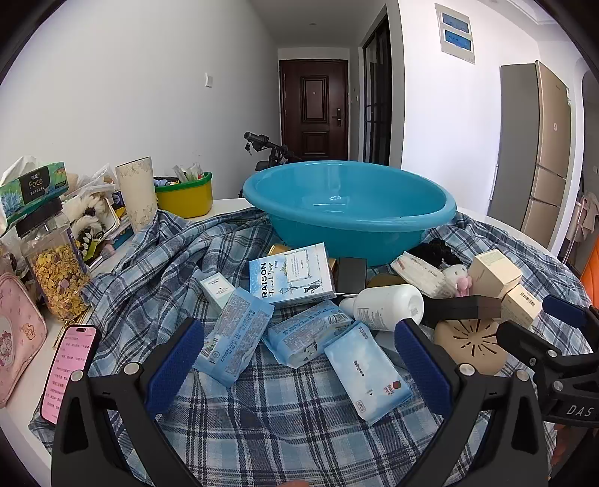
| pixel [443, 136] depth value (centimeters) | 126.9 |
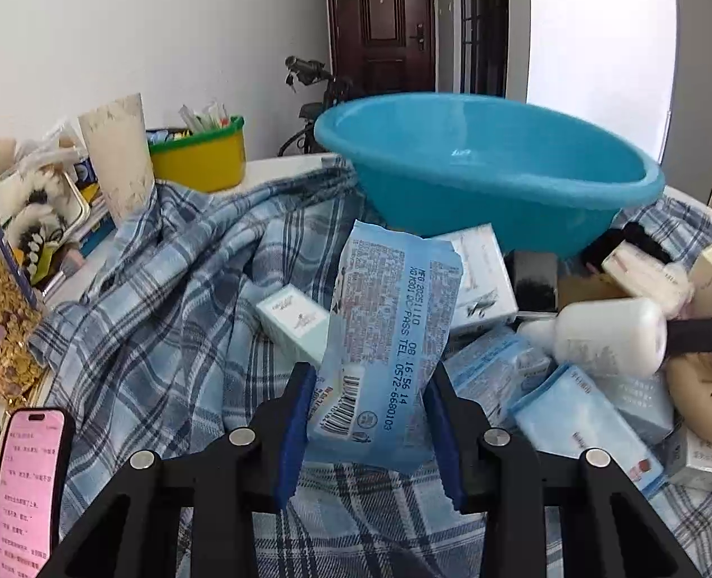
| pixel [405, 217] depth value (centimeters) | 26.6 |
